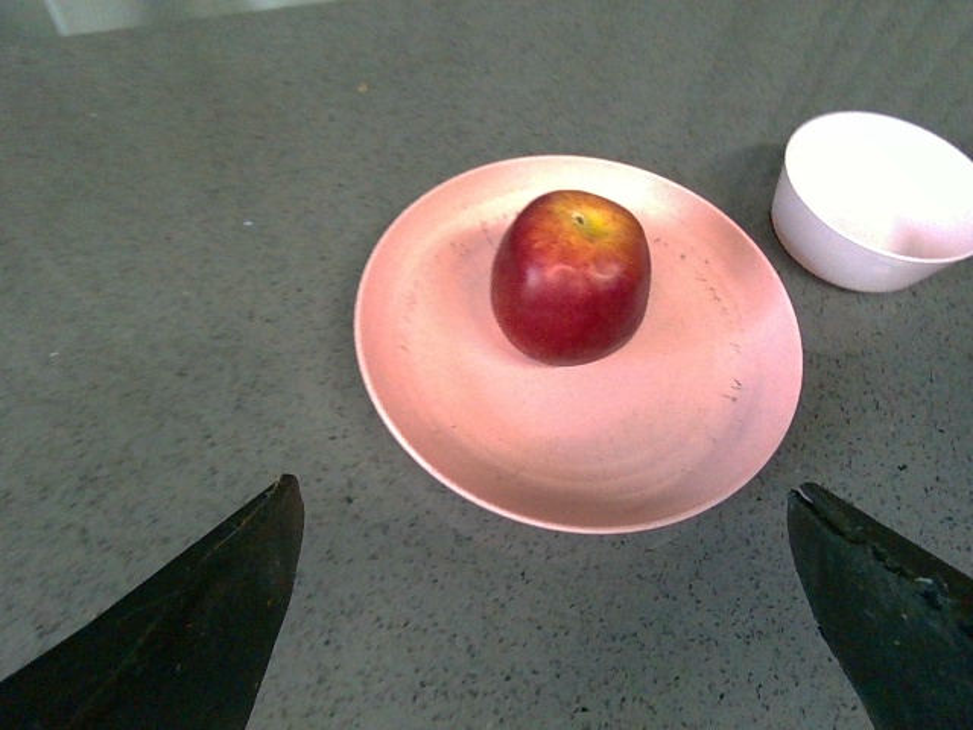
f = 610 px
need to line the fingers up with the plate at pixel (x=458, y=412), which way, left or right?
left
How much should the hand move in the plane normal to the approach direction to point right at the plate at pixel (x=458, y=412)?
left: 2.2 cm, down: 9.9 cm
